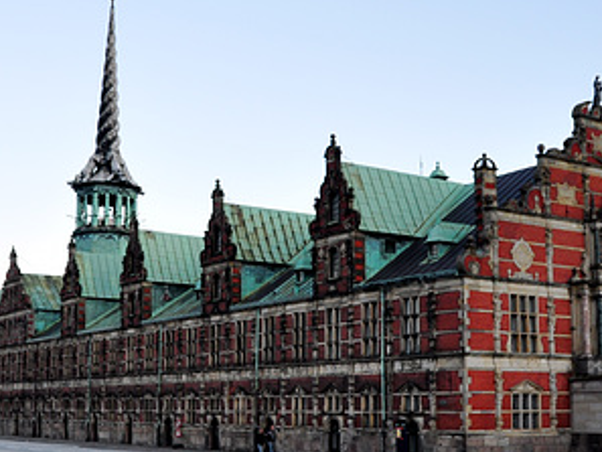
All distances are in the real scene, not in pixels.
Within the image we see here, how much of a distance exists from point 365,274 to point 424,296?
216 inches

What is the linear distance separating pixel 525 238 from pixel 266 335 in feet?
57.5

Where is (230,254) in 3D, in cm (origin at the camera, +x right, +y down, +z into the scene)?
(-456, 183, 6720)

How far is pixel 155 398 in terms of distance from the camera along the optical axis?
2882 inches

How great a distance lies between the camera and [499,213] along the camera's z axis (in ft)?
165

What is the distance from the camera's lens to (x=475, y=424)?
47.6 meters

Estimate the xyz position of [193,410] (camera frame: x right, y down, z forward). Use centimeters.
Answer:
(-706, 1214, 6830)

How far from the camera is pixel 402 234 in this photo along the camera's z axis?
57.4 m

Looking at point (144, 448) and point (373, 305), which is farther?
point (144, 448)

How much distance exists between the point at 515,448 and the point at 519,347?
4.76 metres

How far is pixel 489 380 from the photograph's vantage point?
4832 cm

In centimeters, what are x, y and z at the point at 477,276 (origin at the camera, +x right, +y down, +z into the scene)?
(803, 234, 4866)

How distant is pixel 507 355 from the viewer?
49.1 m

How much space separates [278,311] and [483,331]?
51.1 ft

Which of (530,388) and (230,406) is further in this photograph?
(230,406)

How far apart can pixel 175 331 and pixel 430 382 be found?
2717cm

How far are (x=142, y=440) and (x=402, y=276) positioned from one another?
29.8 meters

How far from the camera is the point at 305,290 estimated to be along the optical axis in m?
60.1

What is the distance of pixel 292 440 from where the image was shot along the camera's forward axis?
57.8 m

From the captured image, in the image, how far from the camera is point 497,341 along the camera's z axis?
48922 millimetres
